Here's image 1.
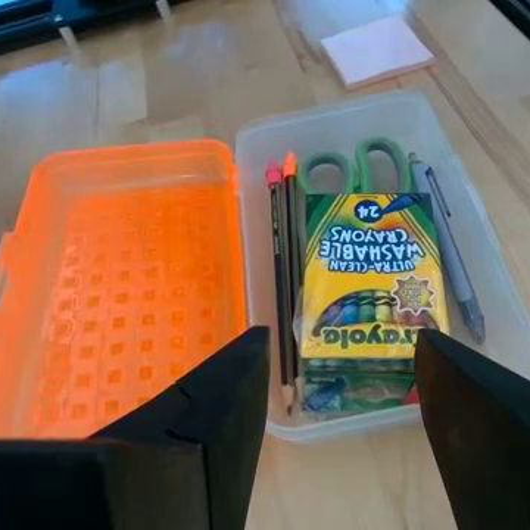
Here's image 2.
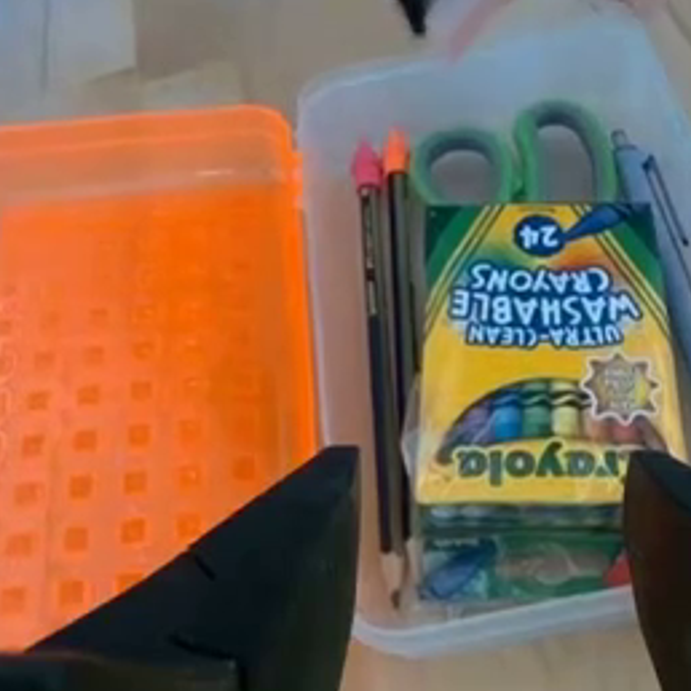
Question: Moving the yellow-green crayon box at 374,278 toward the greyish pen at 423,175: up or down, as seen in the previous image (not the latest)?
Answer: up

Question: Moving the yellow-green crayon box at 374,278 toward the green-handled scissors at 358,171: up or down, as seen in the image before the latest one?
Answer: up

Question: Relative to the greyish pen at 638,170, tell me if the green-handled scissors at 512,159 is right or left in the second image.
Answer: left

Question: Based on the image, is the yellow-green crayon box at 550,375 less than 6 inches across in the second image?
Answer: yes

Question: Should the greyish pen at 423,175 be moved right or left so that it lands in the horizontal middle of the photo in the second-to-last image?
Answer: left

